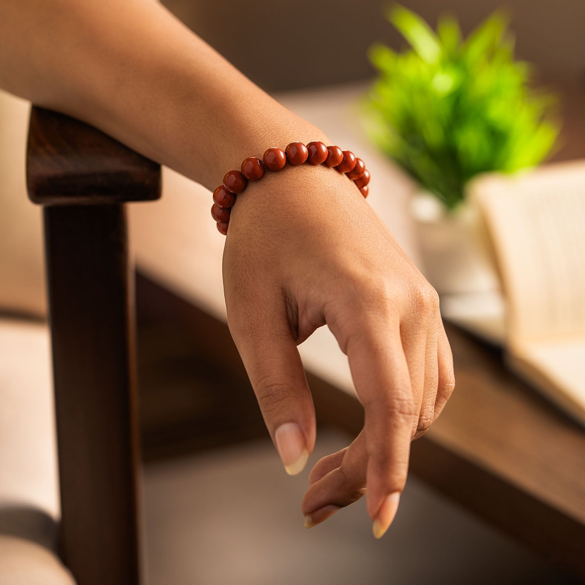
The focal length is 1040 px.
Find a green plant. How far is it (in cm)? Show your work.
Position in the image: (457, 104)
Endpoints: (371, 48), (541, 158)
Size in the image = sqrt((541 - 371)^2 + (158 - 48)^2) = 202 px
Real size ≈ 14.8 cm
Distance from the camera = focal length * real size / size in the image = 1040 * 14.8 / 202 = 76.2 cm
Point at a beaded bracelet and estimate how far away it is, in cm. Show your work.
Position in the image: (278, 163)
Endpoints: (213, 192), (354, 154)
Size in the image = sqrt((354 - 213)^2 + (192 - 154)^2) = 146 px
Real size ≈ 5.3 cm
Distance from the camera = focal length * real size / size in the image = 1040 * 5.3 / 146 = 37.8 cm
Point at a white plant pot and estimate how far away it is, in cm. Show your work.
Position in the image: (454, 247)
Endpoints: (422, 192), (479, 292)
Size in the image = sqrt((479 - 422)^2 + (292 - 192)^2) = 115 px
Real size ≈ 8.2 cm
Distance from the camera = focal length * real size / size in the image = 1040 * 8.2 / 115 = 74.2 cm
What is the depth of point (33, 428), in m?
0.515
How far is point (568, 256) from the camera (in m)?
0.640
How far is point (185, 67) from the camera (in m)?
0.414
